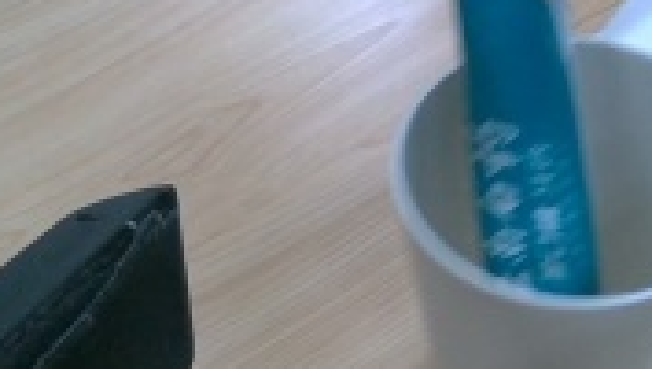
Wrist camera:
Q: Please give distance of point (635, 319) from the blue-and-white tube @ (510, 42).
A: 5.8 cm
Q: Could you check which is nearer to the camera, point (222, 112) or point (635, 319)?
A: point (635, 319)
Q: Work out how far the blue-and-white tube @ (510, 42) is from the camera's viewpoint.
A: 15.2 cm
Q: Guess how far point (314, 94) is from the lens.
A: 33.2 cm
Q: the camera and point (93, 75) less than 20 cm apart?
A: no
